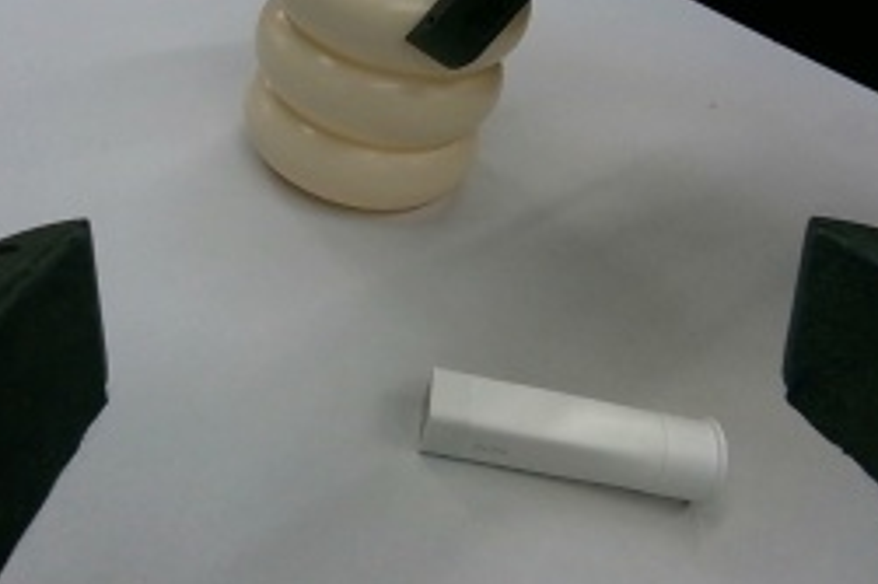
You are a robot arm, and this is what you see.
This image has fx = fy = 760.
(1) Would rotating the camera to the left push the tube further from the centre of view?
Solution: yes
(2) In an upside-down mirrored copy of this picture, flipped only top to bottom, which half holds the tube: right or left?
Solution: right
